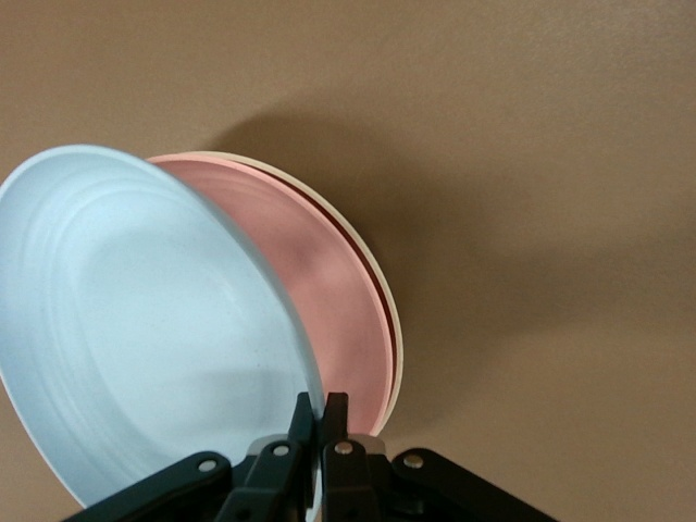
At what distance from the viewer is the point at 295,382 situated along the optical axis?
0.178 metres

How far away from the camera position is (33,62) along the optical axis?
0.241 metres

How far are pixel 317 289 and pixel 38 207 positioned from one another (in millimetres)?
129

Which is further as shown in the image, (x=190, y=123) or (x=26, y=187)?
(x=190, y=123)

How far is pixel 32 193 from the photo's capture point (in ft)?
0.581

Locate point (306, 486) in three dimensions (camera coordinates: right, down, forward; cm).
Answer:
(-1.3, 6.7, 12.5)

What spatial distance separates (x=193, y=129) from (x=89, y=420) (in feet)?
0.539

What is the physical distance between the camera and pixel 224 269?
173mm

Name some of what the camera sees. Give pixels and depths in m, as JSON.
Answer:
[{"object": "beige plate", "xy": [389, 332], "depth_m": 0.198}, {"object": "pink plate", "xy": [326, 294], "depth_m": 0.210}]

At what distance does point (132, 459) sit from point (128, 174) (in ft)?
0.494

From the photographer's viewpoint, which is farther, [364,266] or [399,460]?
[364,266]

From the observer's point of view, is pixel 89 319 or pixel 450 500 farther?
pixel 89 319

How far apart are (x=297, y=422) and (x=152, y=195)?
0.107 meters

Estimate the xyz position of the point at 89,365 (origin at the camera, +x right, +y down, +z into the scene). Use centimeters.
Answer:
(-13.8, 5.5, 22.1)

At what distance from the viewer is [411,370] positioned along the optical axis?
230 mm

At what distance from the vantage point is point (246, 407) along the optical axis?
0.642ft

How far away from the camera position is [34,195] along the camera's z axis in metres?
0.178

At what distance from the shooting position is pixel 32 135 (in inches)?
10.06
